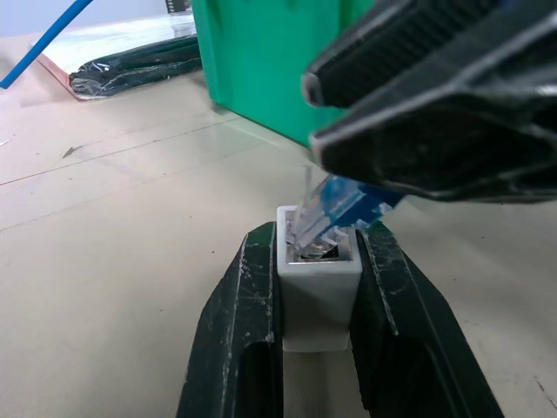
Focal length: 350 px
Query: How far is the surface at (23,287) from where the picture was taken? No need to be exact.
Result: The surface at (23,287) sits about 11 cm away.
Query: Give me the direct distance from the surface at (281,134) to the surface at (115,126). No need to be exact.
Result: It comes to 10 cm.
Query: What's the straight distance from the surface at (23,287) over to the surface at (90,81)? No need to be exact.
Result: approx 18 cm
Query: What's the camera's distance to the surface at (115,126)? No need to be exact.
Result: Somewhere near 21 cm.
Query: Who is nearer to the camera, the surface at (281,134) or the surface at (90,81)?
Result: The nearer one is the surface at (281,134).
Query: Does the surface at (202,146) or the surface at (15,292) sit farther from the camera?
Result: I think the surface at (202,146).
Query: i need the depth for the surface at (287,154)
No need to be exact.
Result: Depth: 18 cm.
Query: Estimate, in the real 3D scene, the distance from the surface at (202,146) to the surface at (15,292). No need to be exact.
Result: Looks like 11 cm.
